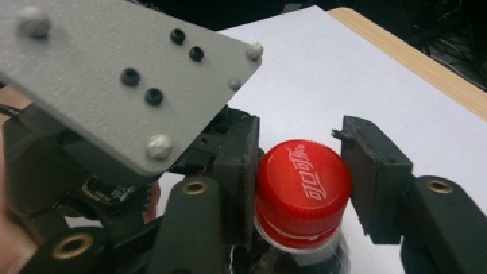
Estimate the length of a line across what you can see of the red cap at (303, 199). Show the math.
Physical span ≈ 4.0 cm
Endpoints: (303, 141), (303, 249)
Span in pixels = 249 − 141 = 108 px
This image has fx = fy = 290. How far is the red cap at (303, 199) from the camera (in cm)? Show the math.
Distance = focal length × physical span ÷ span in pixels = 290 × 4.0 ÷ 108 = 10.7 cm
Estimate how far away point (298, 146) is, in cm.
11.5
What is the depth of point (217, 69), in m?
0.078
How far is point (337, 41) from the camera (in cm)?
51.9
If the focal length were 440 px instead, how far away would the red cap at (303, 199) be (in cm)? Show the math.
Distance = focal length × physical span ÷ span in pixels = 440 × 4.0 ÷ 108 = 16.3 cm
